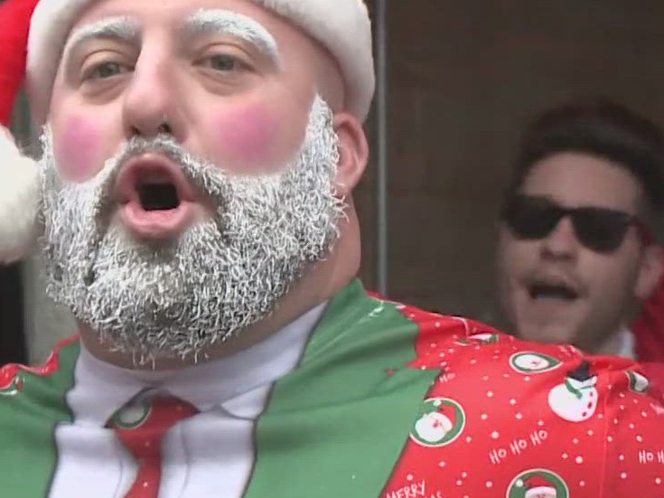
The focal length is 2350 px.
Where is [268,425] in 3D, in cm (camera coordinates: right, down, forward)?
(-7, 21, 278)

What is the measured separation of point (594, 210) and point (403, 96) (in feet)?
2.77

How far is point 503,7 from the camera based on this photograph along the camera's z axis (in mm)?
6032

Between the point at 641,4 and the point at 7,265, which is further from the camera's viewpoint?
the point at 641,4

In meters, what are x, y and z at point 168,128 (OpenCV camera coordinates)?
(-0.20, -0.15, 2.86)

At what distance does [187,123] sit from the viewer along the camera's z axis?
2862mm

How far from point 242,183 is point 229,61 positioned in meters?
0.18

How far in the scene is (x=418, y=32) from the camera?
573cm

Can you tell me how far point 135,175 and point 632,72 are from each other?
378 centimetres

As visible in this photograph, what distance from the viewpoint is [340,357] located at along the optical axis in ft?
9.31

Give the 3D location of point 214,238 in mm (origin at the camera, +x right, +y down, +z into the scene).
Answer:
(-141, -13, 2826)

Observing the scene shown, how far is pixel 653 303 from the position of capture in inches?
204

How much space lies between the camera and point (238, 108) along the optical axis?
9.53 feet

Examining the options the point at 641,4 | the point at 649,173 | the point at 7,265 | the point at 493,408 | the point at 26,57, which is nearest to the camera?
the point at 493,408

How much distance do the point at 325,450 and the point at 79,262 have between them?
0.40m

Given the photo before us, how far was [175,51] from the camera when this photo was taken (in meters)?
2.94

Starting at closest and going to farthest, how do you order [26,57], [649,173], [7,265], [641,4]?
[26,57] < [7,265] < [649,173] < [641,4]

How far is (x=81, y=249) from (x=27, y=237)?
12.4 inches

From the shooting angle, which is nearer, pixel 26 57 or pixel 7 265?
pixel 26 57

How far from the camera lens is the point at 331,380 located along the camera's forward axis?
2.82m

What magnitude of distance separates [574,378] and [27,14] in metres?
1.02

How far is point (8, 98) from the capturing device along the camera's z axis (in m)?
3.34

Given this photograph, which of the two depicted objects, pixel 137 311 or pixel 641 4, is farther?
pixel 641 4
